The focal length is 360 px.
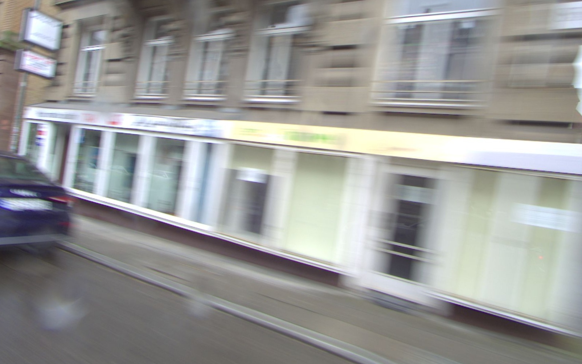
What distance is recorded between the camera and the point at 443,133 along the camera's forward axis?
496 centimetres

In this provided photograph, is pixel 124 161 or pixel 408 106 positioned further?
pixel 124 161

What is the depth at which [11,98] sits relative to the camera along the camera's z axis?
1161 cm

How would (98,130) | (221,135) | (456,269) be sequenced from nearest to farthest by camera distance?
(456,269)
(221,135)
(98,130)

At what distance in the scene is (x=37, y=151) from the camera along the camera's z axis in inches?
391

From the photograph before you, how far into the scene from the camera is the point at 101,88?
8.62 m

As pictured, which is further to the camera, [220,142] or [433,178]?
[220,142]

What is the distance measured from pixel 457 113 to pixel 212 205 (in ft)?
13.3

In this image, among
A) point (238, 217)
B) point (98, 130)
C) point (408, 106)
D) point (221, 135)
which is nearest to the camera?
point (408, 106)

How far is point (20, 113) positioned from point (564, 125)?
14.6 metres

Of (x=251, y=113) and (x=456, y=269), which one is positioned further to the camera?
(x=251, y=113)

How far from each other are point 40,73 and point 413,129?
9583mm

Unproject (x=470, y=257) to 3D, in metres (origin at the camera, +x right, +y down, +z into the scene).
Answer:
(2.26, 0.92, 4.64)

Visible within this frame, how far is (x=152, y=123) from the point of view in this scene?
7.07m

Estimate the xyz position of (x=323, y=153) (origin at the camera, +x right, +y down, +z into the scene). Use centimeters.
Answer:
(47, -40, 532)

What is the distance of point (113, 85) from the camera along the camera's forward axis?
8.49 m

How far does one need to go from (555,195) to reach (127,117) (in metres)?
7.40

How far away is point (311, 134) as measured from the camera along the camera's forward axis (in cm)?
536

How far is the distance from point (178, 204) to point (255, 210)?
1.64m

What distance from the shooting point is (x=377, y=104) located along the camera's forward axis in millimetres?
5395

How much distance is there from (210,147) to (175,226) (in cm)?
159

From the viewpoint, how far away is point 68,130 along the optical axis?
9201mm

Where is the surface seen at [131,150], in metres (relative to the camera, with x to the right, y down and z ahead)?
(-3.59, -0.68, 7.89)
